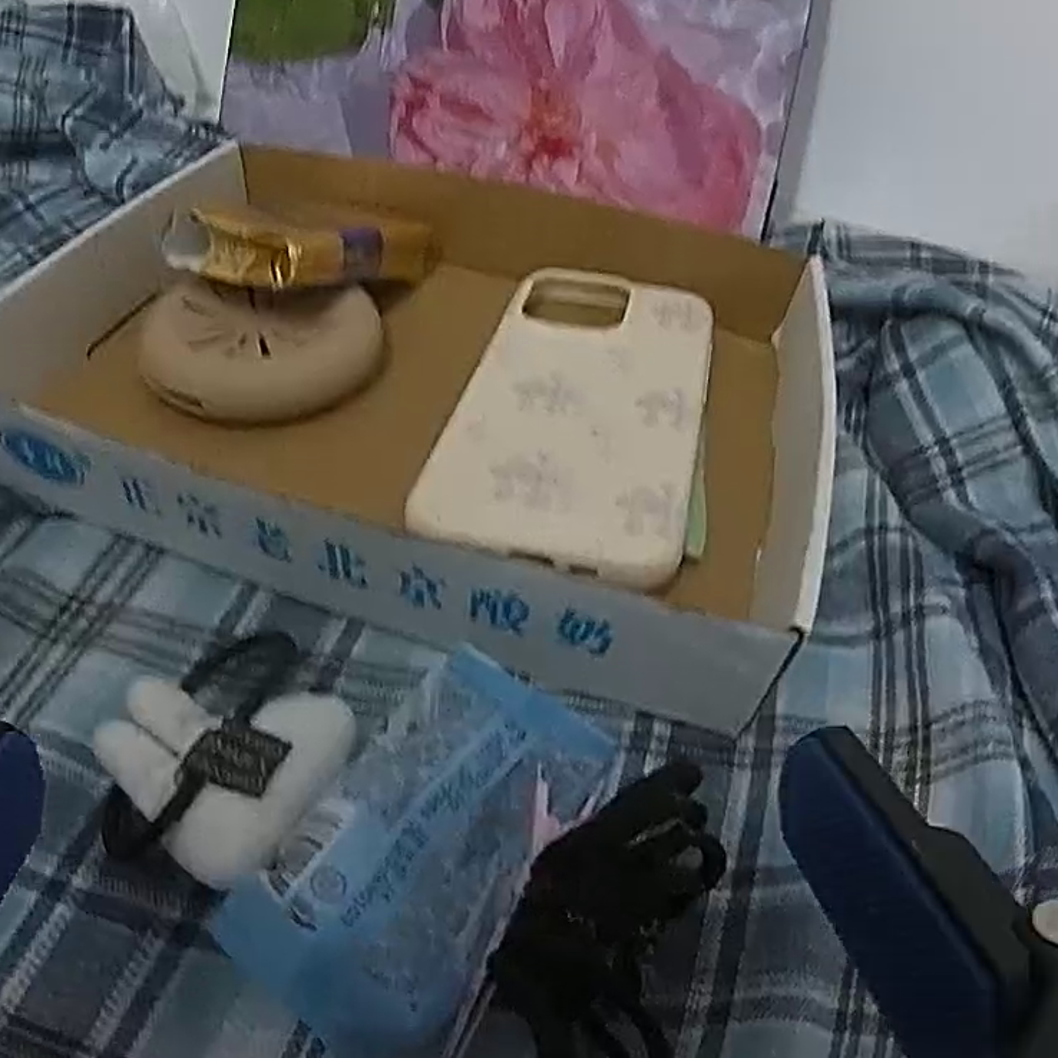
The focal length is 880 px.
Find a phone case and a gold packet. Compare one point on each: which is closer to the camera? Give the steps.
Phone case: at (569, 446), depth ≈ 24.0 cm
Gold packet: at (228, 245), depth ≈ 27.8 cm
Comparison: 24.0 < 27.8
Closer to the camera: phone case
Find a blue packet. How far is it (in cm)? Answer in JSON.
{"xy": [372, 925], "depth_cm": 12.7}
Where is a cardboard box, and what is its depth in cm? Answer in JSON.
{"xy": [323, 531], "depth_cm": 19.2}
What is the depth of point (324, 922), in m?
0.125
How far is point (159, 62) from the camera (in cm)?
52.4
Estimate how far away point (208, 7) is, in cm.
52.8
